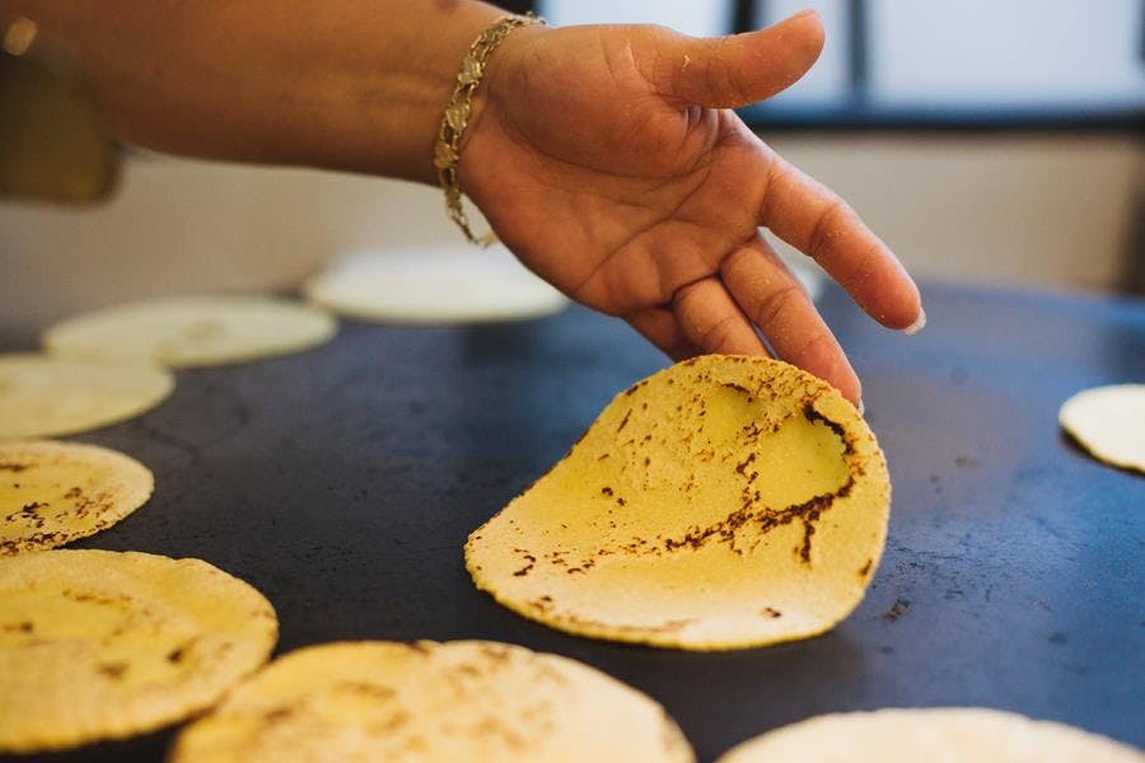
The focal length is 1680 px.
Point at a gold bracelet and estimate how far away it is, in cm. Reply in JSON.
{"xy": [462, 118], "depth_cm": 59.4}
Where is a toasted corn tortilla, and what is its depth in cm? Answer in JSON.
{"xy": [699, 513], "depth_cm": 50.7}
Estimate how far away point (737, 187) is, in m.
0.564
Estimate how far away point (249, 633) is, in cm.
45.2
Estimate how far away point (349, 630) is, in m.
0.463
